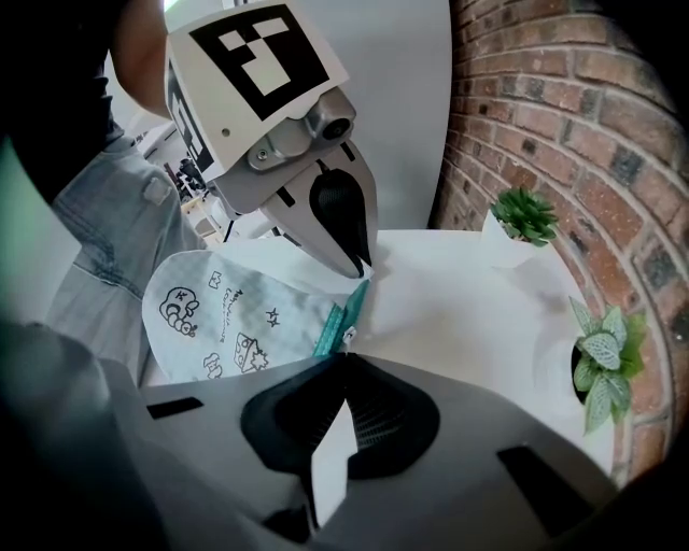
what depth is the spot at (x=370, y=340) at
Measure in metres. ~0.123 metres
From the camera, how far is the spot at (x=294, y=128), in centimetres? ~7.4 centimetres
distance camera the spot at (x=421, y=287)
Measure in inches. ~5.7 inches
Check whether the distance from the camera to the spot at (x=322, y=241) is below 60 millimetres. No
